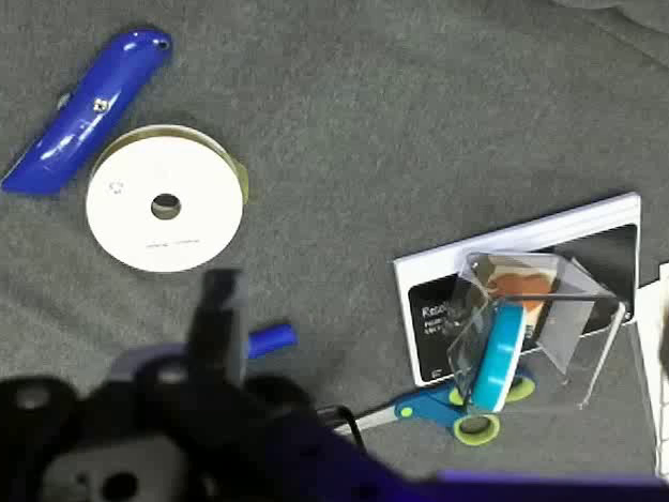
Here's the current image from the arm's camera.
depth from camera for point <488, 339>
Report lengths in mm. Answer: 546 mm.
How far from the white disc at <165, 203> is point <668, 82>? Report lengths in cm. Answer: 37.5 cm.
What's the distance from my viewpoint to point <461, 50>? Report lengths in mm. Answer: 528 mm.
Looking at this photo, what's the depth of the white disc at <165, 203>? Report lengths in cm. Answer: 52.0 cm.
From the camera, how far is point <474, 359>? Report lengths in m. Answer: 0.574 m.
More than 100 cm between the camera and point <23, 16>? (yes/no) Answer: No.
